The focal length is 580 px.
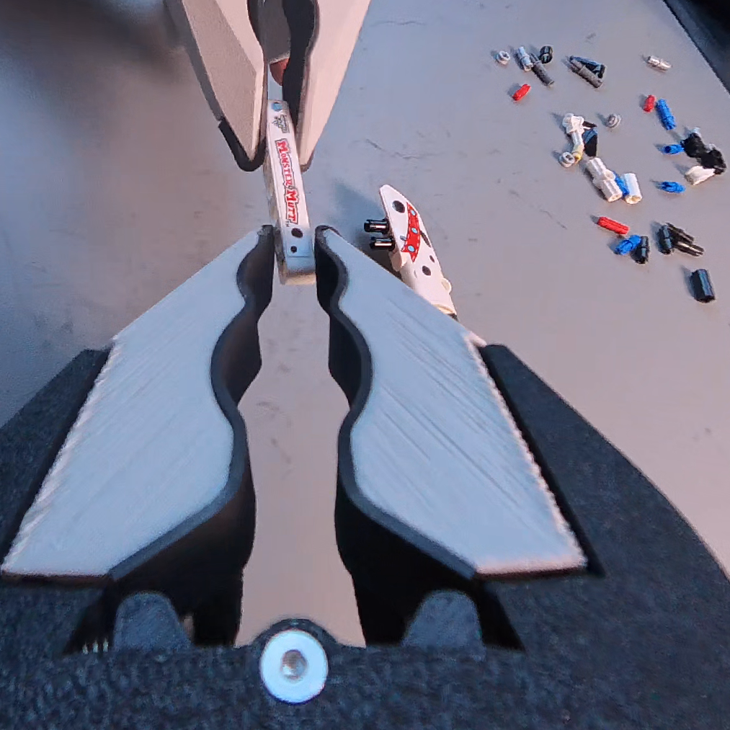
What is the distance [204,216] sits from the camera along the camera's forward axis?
20.4cm

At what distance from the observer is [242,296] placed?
105mm

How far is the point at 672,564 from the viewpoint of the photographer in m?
0.07

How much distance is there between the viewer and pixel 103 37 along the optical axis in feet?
0.71

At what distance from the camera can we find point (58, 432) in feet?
0.25

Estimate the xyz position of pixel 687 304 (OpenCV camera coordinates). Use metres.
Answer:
(0.153, -0.033, 0.300)

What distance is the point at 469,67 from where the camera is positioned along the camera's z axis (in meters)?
0.32

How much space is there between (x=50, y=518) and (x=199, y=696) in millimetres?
29

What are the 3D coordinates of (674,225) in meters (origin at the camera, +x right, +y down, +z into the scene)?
(0.163, -0.079, 0.326)

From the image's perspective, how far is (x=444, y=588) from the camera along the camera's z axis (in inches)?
2.79

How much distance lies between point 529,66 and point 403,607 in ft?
1.12

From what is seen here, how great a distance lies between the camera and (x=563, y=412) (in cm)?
8.9

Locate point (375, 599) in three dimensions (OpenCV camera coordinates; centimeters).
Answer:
(0.1, 6.4, 17.6)

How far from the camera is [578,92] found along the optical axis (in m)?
0.35
